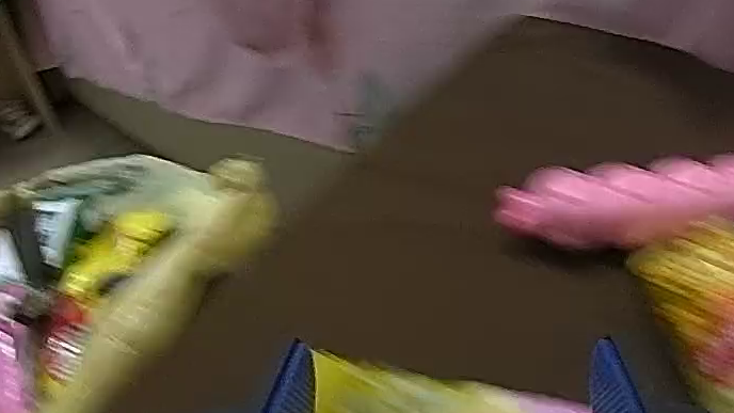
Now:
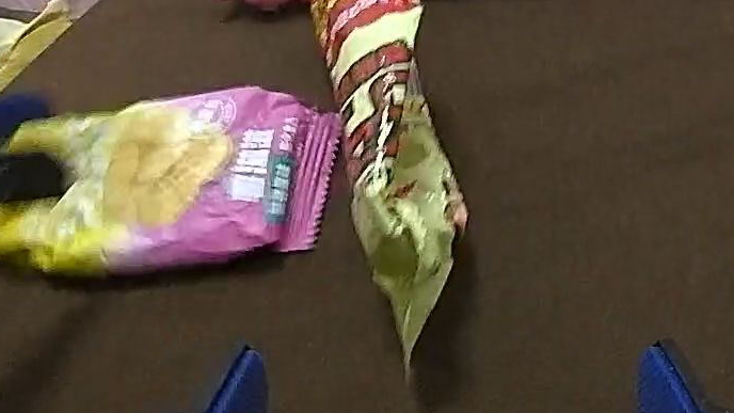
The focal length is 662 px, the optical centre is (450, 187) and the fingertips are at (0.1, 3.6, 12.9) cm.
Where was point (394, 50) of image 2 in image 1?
out of view
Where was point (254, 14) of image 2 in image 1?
[550, 255]
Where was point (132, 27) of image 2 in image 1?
[383, 243]
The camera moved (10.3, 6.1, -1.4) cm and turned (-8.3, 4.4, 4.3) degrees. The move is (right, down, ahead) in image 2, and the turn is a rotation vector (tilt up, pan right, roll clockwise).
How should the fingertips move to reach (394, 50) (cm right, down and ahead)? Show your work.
Match in image 1: out of view, so can't triangulate
Estimated depth ~ 17.0 cm
Right of the camera = (x - centre x) * depth / focal length = (394 - 450) * 17.0 / 662 = -1.4 cm
Down from the camera = (y - centre y) * depth / focal length = (50 - 187) * 17.0 / 662 = -3.5 cm
Offset = (right, down, depth) - fingertips = (-1.4, -3.5, 17.0) - (0.1, 3.6, 12.9) = (-1.5, -7.1, 4.1) cm
Between the fingers? no
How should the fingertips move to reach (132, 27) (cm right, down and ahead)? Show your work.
Match in image 1: (383, 243)
Lens distortion: too large to triangulate
Estimated depth ~ 27.8 cm
Right of the camera ~ -14.9 cm
Down from the camera ~ -7.5 cm
Offset = (right, down, depth) - fingertips = (-14.9, -7.5, 27.8) - (0.1, 3.6, 12.9) = (-15.0, -11.1, 14.9) cm
Between the fingers? no
